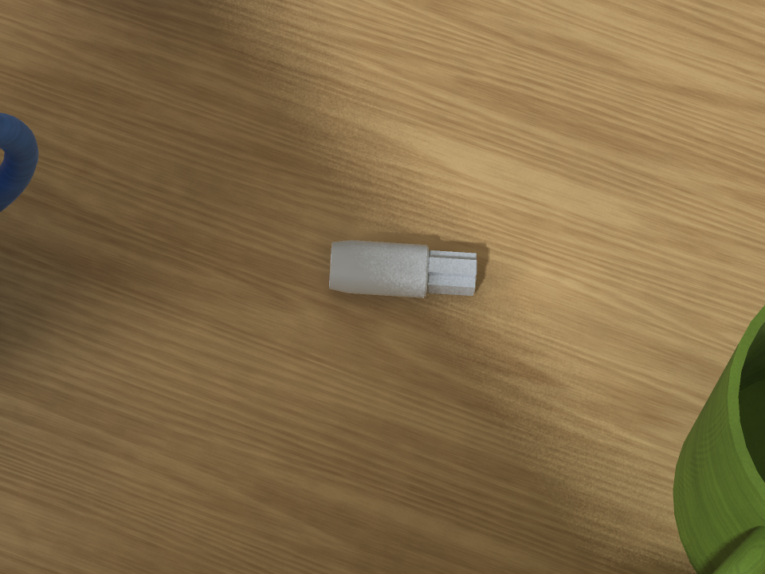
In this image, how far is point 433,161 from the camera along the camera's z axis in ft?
2.379

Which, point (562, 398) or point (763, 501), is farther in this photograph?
point (562, 398)

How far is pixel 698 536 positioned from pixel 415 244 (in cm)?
12.6

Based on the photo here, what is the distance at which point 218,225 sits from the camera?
2.335ft

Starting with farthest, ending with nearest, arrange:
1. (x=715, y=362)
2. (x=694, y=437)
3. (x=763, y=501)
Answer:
1. (x=715, y=362)
2. (x=694, y=437)
3. (x=763, y=501)

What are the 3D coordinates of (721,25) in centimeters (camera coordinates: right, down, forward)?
(11.2, -8.7, 75.2)

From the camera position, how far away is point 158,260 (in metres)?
0.706

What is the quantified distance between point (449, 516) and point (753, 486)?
4.36 inches

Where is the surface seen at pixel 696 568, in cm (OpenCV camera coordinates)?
(9.3, 8.3, 67.4)

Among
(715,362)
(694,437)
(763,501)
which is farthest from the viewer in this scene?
(715,362)

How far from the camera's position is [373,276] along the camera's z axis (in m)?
0.696

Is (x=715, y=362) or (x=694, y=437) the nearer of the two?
(x=694, y=437)

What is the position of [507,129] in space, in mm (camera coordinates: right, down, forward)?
(40, -51, 731)

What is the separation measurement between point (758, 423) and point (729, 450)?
0.083m

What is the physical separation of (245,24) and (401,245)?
9.7cm

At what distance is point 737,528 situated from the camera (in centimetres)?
62.8

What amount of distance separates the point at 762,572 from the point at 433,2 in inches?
9.35

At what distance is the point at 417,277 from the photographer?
696 millimetres

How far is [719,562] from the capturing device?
25.76 inches

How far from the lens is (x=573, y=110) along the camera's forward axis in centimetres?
73.6

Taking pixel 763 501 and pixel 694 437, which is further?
pixel 694 437

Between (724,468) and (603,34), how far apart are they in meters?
0.186

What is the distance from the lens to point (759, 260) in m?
0.718
